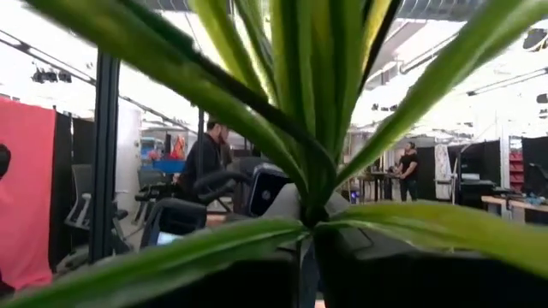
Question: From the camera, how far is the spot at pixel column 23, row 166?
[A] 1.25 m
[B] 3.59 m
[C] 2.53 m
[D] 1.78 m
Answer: C

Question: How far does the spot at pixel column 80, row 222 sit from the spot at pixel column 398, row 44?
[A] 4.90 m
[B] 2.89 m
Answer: A

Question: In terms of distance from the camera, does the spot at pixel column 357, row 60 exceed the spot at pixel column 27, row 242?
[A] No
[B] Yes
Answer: A

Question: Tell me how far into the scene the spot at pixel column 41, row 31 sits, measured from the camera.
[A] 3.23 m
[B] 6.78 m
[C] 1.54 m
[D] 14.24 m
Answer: A

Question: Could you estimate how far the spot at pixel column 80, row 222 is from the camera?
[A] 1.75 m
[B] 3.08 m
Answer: B

